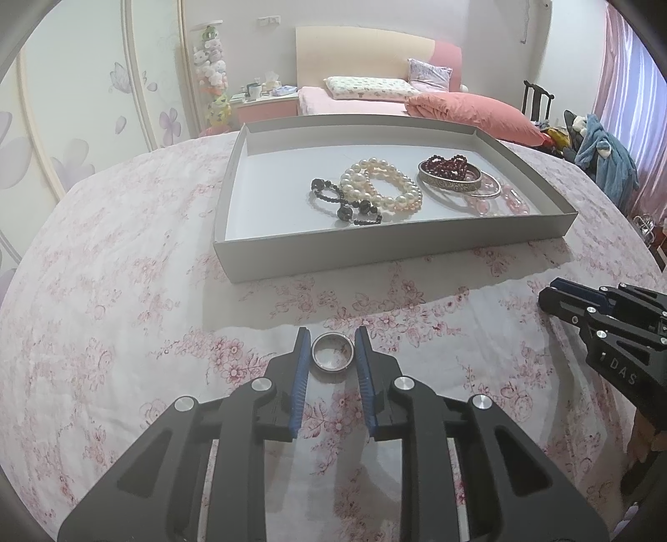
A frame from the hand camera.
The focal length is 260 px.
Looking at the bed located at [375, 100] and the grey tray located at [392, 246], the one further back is the bed.
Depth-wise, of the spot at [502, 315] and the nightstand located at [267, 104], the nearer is the spot at [502, 315].
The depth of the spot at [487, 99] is 40 inches.
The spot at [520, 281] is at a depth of 6 inches.
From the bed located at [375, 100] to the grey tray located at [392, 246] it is 70 inches.
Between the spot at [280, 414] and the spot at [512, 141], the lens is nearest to the spot at [280, 414].
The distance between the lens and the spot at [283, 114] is 63 inches.
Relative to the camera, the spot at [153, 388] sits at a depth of 4 inches.
